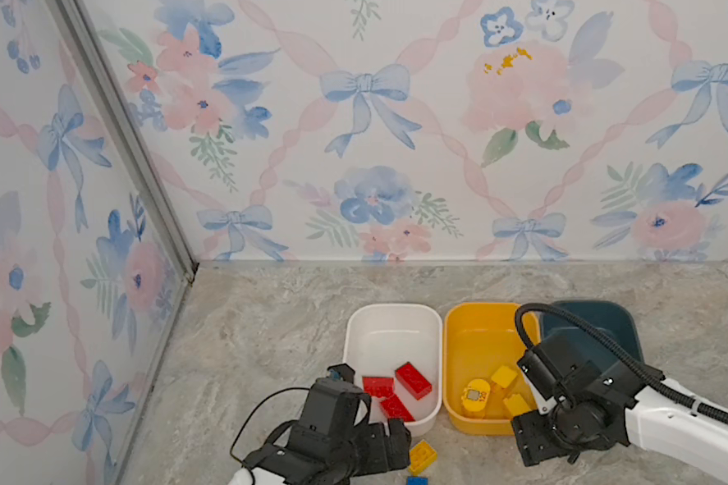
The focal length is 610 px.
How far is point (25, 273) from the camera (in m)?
0.78
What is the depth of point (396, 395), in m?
1.03
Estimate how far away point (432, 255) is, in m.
1.25
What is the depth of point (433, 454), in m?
0.96
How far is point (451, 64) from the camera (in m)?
0.96
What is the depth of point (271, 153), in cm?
107.3
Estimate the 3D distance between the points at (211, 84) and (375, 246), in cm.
41.4
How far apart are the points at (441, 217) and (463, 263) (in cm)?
10.6
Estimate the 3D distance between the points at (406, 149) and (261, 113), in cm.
24.7
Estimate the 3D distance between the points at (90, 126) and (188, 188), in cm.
20.4
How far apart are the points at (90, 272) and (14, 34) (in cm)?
33.3
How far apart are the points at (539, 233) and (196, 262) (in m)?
0.70
